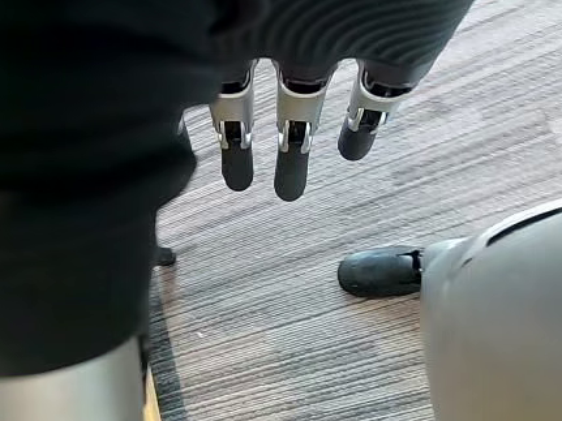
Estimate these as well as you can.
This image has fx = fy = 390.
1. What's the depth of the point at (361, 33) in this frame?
73 millimetres
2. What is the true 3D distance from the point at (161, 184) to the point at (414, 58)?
69 millimetres
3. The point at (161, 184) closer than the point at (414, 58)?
yes
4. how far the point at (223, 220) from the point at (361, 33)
541 millimetres
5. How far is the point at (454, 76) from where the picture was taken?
538 millimetres
